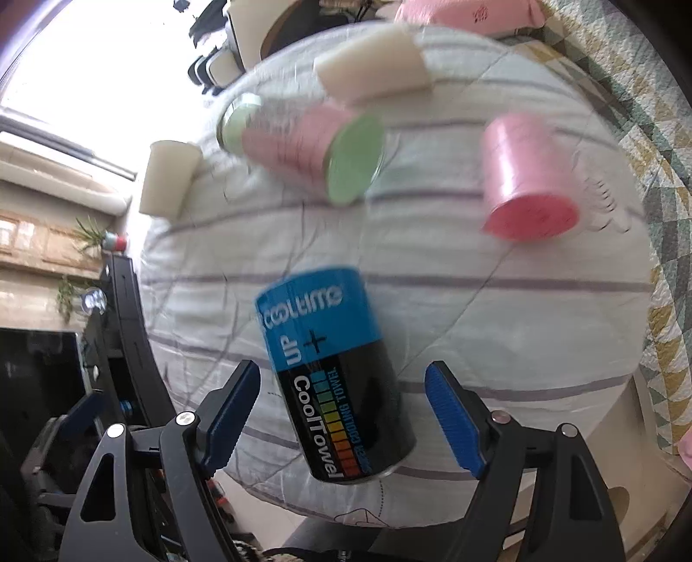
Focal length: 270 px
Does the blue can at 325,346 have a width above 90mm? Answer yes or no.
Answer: no
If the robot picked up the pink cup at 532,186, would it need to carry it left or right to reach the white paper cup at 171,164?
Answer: left
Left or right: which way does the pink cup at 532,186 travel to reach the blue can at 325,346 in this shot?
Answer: left
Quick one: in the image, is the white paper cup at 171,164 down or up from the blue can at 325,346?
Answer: up
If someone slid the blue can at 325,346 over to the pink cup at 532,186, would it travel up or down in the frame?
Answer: up
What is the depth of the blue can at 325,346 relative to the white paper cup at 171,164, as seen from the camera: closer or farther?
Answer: closer
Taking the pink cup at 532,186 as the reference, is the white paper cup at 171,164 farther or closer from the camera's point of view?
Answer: farther
